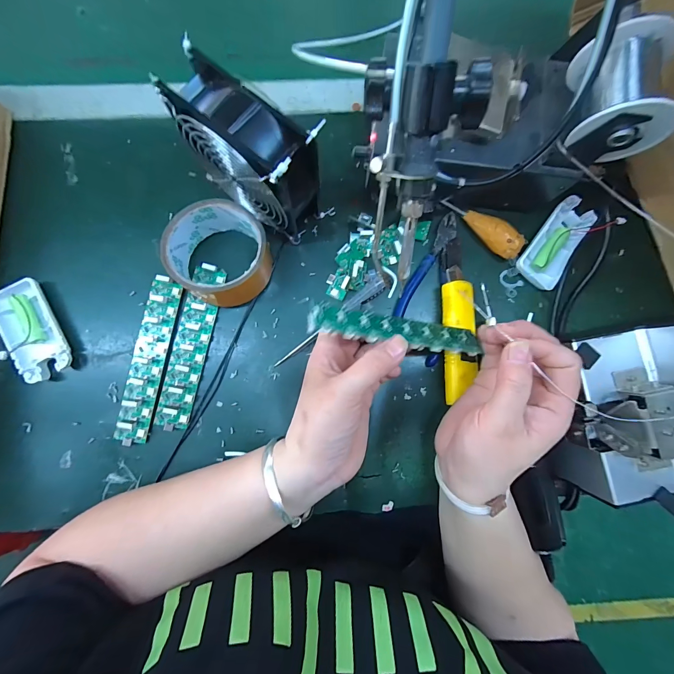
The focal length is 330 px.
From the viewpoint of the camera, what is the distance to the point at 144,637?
0.212 m

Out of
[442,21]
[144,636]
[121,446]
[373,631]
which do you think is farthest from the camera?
[121,446]

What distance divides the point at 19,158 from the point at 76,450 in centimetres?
30.4

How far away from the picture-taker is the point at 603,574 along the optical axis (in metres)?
1.005

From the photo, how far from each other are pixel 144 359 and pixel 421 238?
0.300m

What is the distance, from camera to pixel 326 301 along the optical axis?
1.095 feet

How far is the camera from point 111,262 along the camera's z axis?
0.343m

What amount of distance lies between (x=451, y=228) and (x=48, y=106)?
1.460ft

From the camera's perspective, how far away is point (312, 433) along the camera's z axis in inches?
9.19

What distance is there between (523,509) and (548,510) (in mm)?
22

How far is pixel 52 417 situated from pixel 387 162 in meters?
0.375

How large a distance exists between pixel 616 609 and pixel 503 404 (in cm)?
131.2

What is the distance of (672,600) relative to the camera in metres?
1.022

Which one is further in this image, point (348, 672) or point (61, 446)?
point (61, 446)

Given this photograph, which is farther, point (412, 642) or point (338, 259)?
point (338, 259)

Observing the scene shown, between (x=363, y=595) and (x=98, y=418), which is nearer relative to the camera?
(x=363, y=595)

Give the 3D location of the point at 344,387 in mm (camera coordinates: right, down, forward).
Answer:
(5, 34, 231)

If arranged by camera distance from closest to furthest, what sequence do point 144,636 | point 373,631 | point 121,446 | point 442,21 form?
point 442,21 < point 144,636 < point 373,631 < point 121,446

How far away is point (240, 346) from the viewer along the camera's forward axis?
1.097 ft

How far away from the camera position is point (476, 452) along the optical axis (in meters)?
0.235

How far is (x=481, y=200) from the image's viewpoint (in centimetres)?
34.1

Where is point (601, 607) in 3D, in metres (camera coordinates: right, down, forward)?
(0.786, 0.794, 1.008)

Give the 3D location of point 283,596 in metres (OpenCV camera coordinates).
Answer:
(-0.035, 0.172, 0.230)
